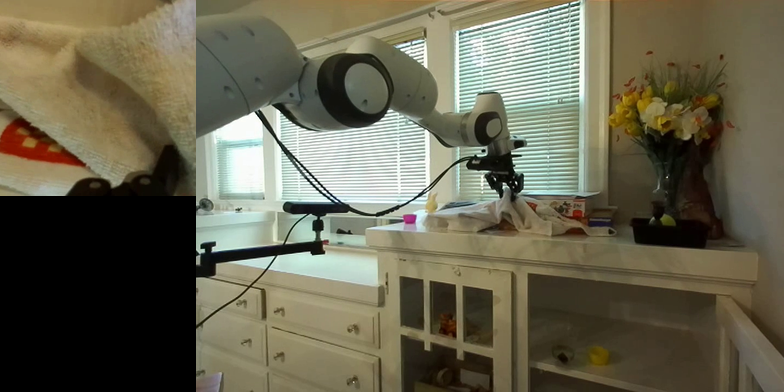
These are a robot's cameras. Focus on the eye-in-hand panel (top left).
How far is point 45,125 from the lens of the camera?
0.560 ft

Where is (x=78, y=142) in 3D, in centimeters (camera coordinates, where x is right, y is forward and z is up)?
(-1.0, 16.7, -2.3)

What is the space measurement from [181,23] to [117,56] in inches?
1.31

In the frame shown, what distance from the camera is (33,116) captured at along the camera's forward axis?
0.172 m

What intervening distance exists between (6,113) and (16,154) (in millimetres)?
27

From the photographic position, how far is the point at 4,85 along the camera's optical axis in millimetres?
174

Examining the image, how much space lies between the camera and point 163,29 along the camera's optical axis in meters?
0.144

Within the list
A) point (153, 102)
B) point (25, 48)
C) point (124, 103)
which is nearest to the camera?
point (153, 102)

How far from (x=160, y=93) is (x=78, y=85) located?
0.164 feet

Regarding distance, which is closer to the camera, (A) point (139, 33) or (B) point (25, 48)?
(A) point (139, 33)

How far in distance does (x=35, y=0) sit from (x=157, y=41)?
0.095 meters

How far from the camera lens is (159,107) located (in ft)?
0.468

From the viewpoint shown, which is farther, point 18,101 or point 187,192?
point 18,101

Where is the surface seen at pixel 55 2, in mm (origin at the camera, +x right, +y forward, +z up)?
(-25, 207, 58)

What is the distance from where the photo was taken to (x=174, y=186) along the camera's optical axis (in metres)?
0.144

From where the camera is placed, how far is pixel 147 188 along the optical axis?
11.6cm

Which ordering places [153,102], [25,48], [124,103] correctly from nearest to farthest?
1. [153,102]
2. [124,103]
3. [25,48]

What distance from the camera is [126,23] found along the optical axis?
21.2 centimetres

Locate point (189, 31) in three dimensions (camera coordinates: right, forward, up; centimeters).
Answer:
(4.3, 14.6, 3.1)

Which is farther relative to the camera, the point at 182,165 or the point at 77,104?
the point at 77,104

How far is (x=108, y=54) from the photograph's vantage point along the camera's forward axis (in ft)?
0.498

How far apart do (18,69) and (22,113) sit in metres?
0.024
